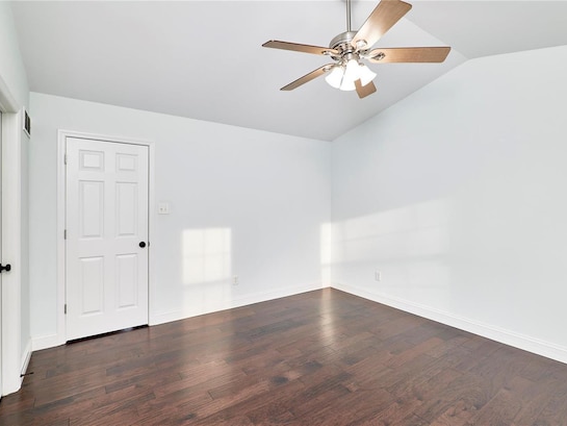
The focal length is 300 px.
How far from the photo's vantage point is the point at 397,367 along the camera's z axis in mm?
2499

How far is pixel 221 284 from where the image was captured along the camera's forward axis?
12.7ft

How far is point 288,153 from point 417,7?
95.8 inches

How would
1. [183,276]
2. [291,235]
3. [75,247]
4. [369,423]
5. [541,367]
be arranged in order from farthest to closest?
[291,235] → [183,276] → [75,247] → [541,367] → [369,423]

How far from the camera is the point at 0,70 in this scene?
183cm

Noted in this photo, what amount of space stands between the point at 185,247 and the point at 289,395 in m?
2.06

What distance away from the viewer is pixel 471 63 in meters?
3.10

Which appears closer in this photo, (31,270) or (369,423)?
(369,423)

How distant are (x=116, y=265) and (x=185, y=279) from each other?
29.6 inches

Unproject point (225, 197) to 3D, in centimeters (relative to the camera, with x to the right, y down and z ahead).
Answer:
(-74, -20, 386)

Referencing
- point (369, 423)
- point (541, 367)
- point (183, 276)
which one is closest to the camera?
point (369, 423)

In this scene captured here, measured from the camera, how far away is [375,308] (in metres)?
3.88

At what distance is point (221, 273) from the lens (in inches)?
152

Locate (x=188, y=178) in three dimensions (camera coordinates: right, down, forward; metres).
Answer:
(-1.11, -0.41, 3.59)

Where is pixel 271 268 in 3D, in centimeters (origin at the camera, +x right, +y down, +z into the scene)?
(-17, 78, 430)

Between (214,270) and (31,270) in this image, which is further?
(214,270)

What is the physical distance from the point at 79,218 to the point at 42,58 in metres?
1.41

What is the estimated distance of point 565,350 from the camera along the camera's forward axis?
2527 millimetres

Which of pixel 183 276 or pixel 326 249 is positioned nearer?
pixel 183 276

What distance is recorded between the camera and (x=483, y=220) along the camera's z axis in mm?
3059

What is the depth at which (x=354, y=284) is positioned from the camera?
14.8 feet

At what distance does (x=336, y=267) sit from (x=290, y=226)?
3.48 ft

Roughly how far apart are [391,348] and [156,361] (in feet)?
6.94
